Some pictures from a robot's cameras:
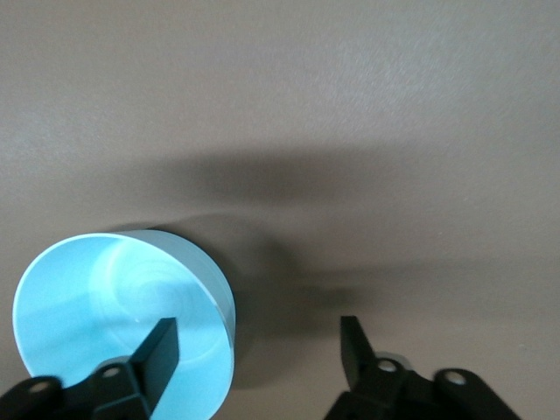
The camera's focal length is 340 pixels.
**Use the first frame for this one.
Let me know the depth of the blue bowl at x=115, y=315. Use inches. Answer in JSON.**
{"estimate_in": 8.6}

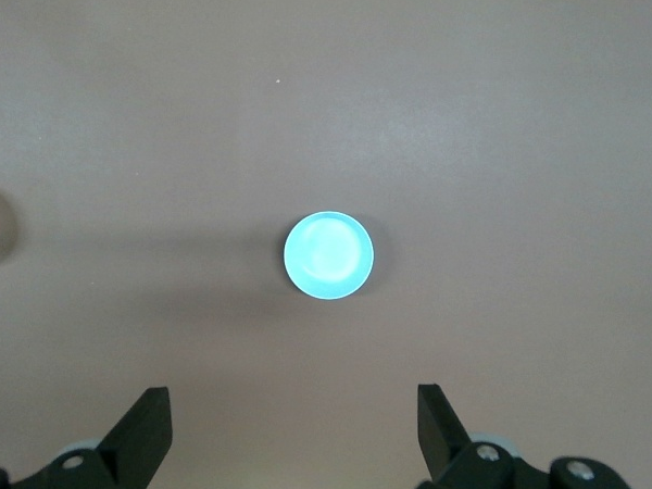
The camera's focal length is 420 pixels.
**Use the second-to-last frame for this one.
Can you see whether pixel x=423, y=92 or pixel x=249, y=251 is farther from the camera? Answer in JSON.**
{"estimate": "pixel x=249, y=251"}

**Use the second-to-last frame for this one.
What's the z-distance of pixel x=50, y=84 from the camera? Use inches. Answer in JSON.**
{"estimate_in": 7.8}

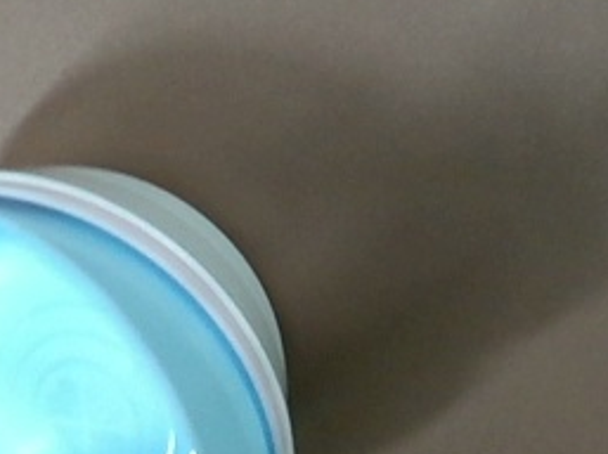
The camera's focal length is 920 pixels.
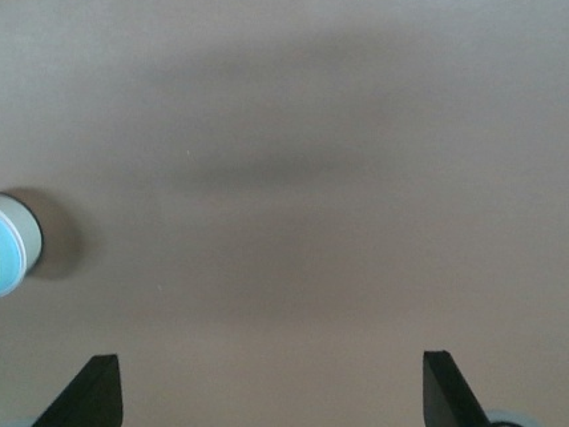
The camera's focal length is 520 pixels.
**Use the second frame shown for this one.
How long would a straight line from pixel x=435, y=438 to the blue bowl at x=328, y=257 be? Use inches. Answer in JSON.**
{"estimate_in": 18.9}

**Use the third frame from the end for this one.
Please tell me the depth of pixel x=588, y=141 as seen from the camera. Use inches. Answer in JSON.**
{"estimate_in": 23.1}

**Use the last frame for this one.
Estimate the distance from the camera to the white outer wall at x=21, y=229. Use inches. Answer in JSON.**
{"estimate_in": 23.4}

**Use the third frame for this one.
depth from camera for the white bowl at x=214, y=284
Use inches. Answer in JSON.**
{"estimate_in": 6.9}

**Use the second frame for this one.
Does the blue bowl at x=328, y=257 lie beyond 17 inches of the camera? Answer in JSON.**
{"estimate": true}

